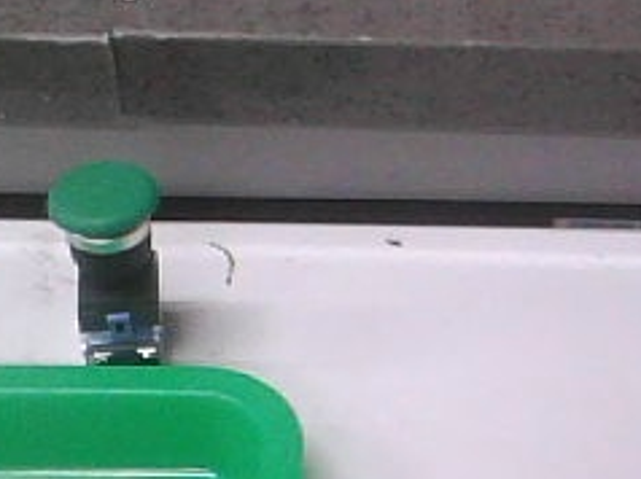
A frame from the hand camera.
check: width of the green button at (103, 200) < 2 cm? Nope.
